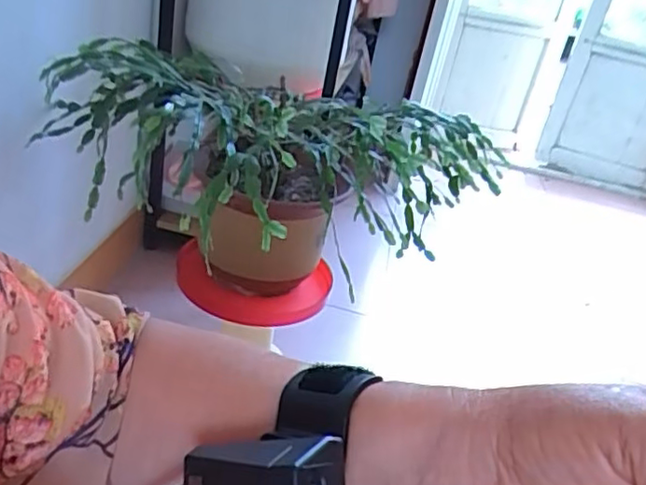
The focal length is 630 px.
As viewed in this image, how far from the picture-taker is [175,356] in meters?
0.318

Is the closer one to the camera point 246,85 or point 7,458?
point 7,458

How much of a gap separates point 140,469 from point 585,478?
0.658ft

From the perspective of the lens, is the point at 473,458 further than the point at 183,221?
No

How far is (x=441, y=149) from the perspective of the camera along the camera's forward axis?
113.8cm

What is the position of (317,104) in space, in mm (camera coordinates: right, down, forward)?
(-9, -247, 1130)

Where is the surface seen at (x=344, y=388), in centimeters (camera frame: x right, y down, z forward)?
(0.9, 6.2, 26.7)

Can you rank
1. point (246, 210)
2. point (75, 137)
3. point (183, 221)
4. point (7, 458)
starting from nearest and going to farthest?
1. point (7, 458)
2. point (75, 137)
3. point (246, 210)
4. point (183, 221)

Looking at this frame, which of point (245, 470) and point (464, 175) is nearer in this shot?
point (245, 470)

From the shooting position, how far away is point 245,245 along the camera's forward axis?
41.82 inches

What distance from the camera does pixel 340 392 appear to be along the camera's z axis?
10.49 inches

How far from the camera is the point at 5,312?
0.245 meters

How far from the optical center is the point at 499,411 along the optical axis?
0.773ft

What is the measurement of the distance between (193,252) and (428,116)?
486 millimetres

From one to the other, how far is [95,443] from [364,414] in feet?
0.457

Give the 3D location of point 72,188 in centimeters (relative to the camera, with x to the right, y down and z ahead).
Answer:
(-37.6, -8.1, 94.9)

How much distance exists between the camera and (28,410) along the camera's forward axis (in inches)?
10.13

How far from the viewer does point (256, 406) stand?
0.281m

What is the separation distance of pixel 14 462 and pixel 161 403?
0.066 metres

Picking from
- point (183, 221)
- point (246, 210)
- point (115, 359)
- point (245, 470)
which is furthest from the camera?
point (183, 221)

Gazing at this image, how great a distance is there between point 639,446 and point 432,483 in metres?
0.078

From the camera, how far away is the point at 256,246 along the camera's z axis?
105.6 centimetres

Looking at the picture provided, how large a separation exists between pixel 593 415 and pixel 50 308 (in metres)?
0.223
